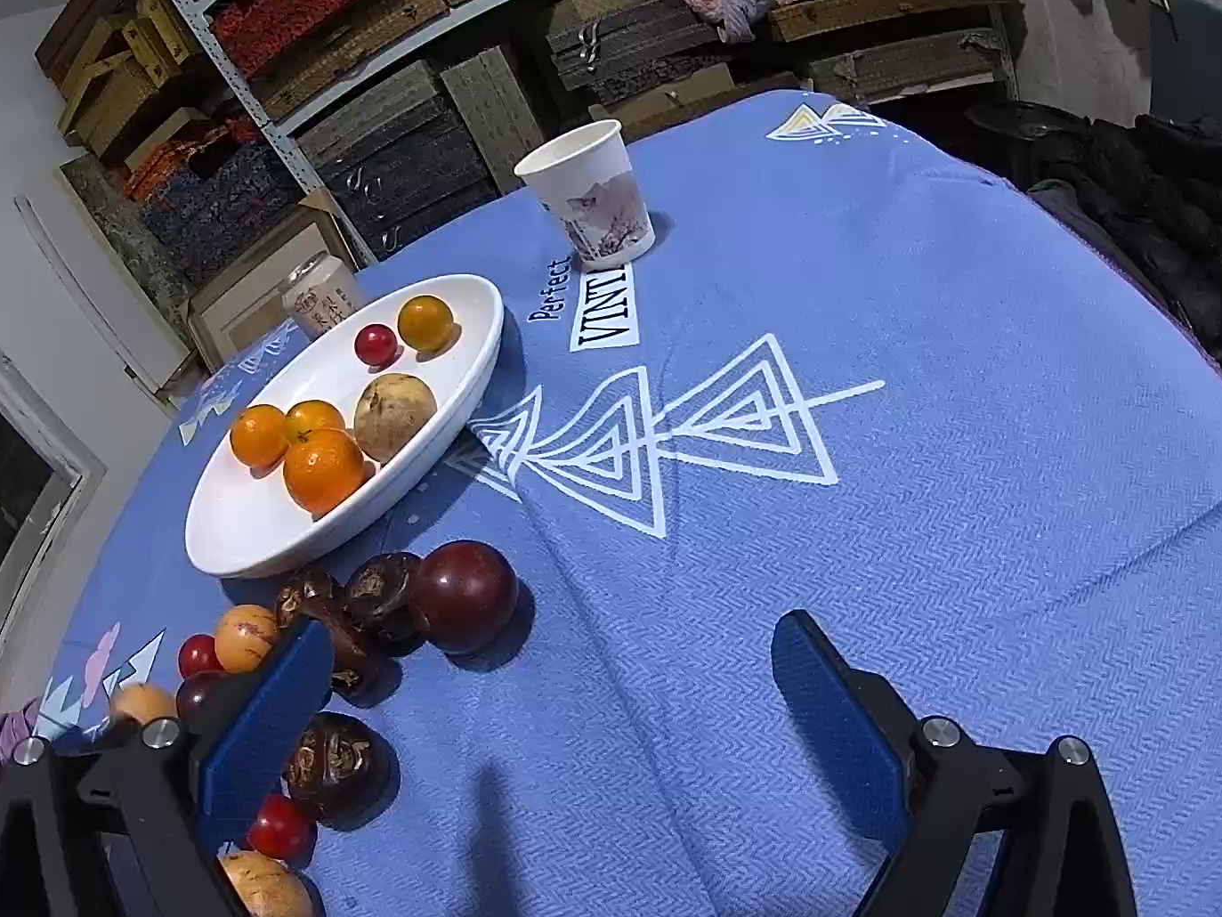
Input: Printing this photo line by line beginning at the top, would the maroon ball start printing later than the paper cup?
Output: Yes
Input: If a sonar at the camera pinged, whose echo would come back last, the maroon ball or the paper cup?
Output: The paper cup
